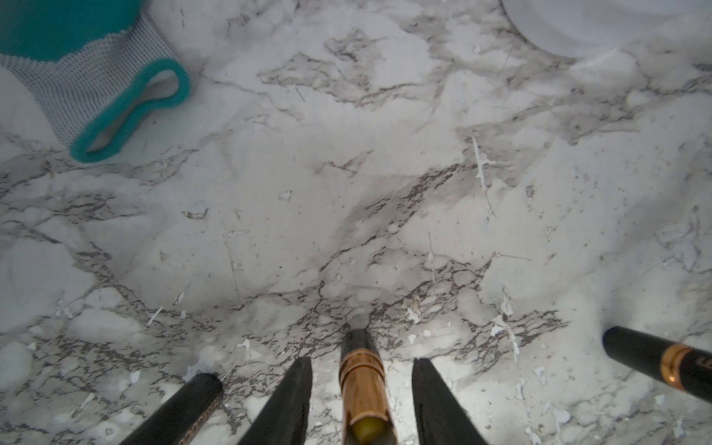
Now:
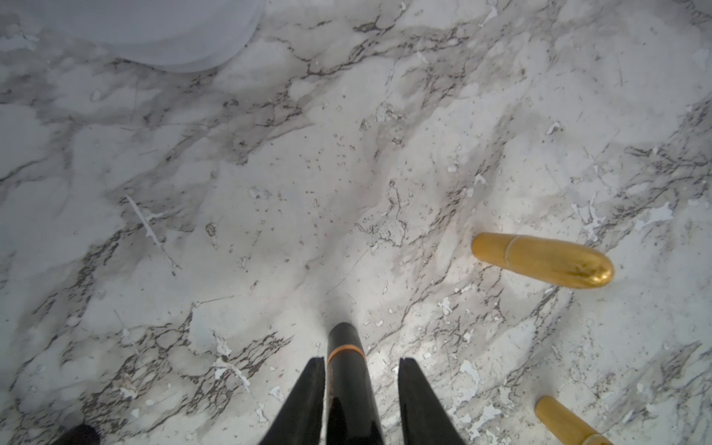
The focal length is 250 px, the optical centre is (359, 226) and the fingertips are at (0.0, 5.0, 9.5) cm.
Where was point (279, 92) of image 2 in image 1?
[619, 95]
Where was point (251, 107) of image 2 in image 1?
[593, 100]
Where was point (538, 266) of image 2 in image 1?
out of view
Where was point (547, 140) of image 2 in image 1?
out of view
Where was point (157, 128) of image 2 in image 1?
[514, 90]
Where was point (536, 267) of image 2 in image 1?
out of view
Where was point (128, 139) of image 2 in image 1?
[489, 91]
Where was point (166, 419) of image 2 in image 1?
[435, 357]
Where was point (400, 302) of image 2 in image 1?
[677, 328]
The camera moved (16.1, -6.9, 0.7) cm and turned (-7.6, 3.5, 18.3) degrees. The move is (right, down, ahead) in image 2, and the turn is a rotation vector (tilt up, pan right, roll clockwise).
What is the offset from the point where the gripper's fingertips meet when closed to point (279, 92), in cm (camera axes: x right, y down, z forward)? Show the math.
In image 1: (619, 95)
Lens distortion: small
Corrected for the turn = (619, 95) rotated by (7.6, -3.5, -18.3) degrees = (553, -20)
Disparity in x = 553 - 279 = 274 px
Pixels from centre = 553 - 359 = 194 px
Depth = (focal length * move right - pixels from centre * move ahead) / disparity = (250 * 16.1 - 194 * 0.7) / 274 = (4025 - 135.8) / 274 = 3889.2 / 274 = 14.2 cm
Right of the camera: about -4.5 cm
Down from the camera: about -7.2 cm
Offset = (right, down, depth) - fingertips = (-4.5, -7.2, 14.2) - (0.0, 5.0, 9.5) = (-4.5, -12.2, 4.7) cm
Between the fingers? no
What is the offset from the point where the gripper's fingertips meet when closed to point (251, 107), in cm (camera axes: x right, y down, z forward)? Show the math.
In image 1: (593, 100)
Lens distortion: small
Corrected for the turn = (593, 100) rotated by (7.6, -3.5, -18.3) degrees = (529, -7)
Disparity in x = 529 - 251 = 278 px
Pixels from centre = 529 - 359 = 170 px
Depth = (focal length * move right - pixels from centre * move ahead) / disparity = (250 * 16.1 - 170 * 0.7) / 278 = (4025 - 119) / 278 = 3906 / 278 = 14.1 cm
Right of the camera: about -6.1 cm
Down from the camera: about -6.3 cm
Offset = (right, down, depth) - fingertips = (-6.1, -6.3, 14.1) - (0.0, 5.0, 9.5) = (-6.1, -11.3, 4.6) cm
Between the fingers? no
